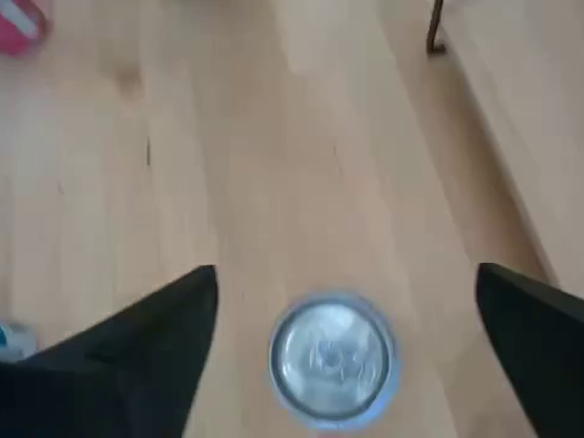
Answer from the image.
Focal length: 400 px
So which is further, the surface at (128, 232) or the surface at (537, 223)? surface at (128, 232)
Compute the norm of the vector from the surface at (228, 48) to the surface at (184, 309). Measure in inches. Roughly is fine. Just the number. 14
Under 2 inches from the camera, the surface at (184, 309)? no
Which has the lower depth value, the surface at (546, 95) or the surface at (228, 48)? surface at (546, 95)
